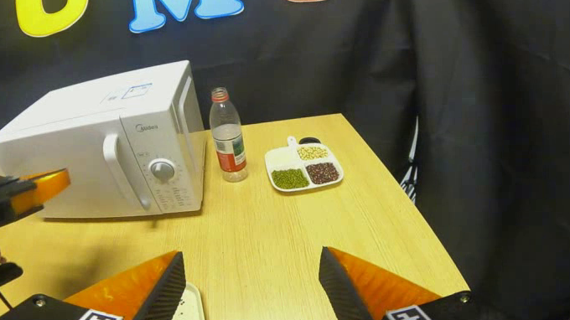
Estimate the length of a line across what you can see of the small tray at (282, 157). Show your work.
Actual size ~ 15.7 cm
Opposite edges: (266, 168), (335, 157)
Apparent size = sqrt((335 - 266)**2 + (168 - 157)**2) = 70 px
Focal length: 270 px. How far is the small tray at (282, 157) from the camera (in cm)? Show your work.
Distance from the camera = focal length * actual size / apparent size = 270 * 15.7 / 70 = 60.6 cm
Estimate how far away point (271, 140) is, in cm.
70.3
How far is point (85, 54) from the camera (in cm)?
66.6
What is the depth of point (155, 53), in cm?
70.6
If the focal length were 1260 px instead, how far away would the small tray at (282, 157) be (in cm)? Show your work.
Distance from the camera = focal length * actual size / apparent size = 1260 * 15.7 / 70 = 282.6 cm
